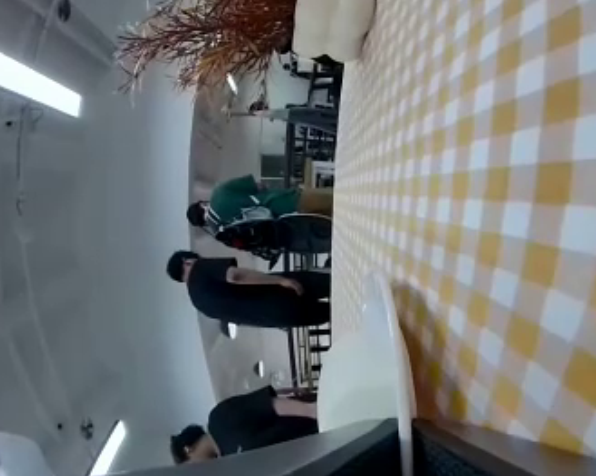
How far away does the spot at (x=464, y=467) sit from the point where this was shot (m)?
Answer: 0.054 metres.
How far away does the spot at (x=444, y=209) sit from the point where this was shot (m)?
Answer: 0.104 metres.
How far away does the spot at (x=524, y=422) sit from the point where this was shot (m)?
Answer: 0.058 metres.
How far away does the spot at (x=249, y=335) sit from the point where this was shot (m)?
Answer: 4.864 metres.
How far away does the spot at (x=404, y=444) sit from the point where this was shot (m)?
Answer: 0.079 metres.
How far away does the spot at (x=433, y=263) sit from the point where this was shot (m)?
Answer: 0.113 metres.
